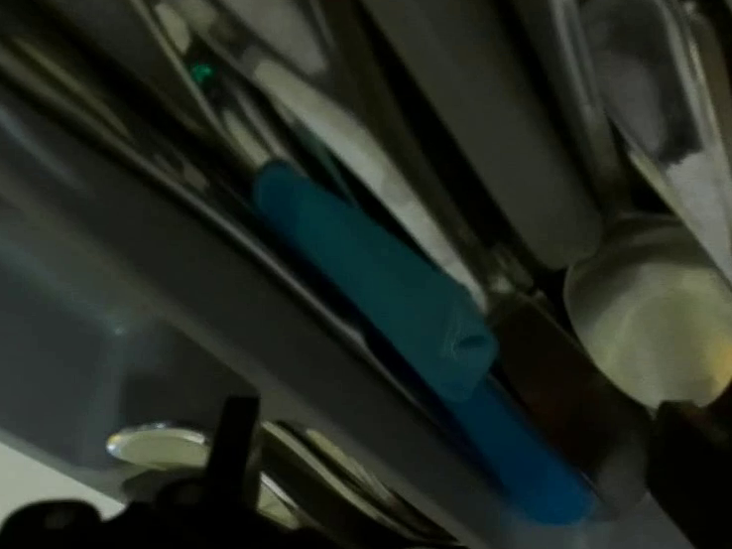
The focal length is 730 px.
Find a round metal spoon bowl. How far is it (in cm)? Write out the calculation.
Position in the image: (651, 302)
Opposite edges: (595, 363), (718, 273)
Size in the image = √((718 - 595)² + (363 - 273)²) = 152 px
Physical size ≈ 3.6 cm
Depth = focal length · physical size / size in the image = 730 · 3.6 / 152 = 17.3 cm
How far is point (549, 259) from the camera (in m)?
0.138
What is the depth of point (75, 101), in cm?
12.3
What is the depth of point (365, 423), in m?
0.181
